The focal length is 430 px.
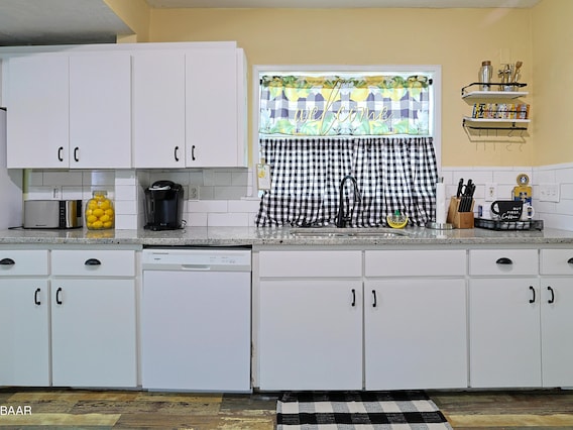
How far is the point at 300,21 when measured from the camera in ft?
10.5

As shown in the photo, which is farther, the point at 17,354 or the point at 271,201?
the point at 271,201

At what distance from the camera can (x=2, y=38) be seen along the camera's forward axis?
9.68ft

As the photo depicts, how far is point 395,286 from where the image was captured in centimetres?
242

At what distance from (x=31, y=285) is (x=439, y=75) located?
3.05 m

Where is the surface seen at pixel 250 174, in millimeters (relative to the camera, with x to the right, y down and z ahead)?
(-266, -303, 3195)

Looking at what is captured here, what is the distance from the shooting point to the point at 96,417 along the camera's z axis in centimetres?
226

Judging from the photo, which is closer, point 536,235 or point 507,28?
point 536,235

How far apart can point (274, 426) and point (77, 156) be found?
2.06 metres

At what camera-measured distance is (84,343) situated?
244cm

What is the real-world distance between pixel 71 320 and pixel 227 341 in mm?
910

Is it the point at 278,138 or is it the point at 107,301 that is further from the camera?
the point at 278,138

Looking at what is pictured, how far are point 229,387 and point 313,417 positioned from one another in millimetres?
498

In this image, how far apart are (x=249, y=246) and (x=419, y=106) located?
5.75 feet

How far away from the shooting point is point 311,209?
319 cm

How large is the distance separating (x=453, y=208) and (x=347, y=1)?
165cm

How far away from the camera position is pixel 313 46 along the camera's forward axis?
126 inches

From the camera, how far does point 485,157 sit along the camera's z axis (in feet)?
10.6

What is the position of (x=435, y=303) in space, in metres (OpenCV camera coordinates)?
(0.83, 0.49, 2.43)

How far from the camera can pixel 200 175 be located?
318cm

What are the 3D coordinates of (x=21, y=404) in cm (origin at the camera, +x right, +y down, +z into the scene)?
(-149, 106, 239)
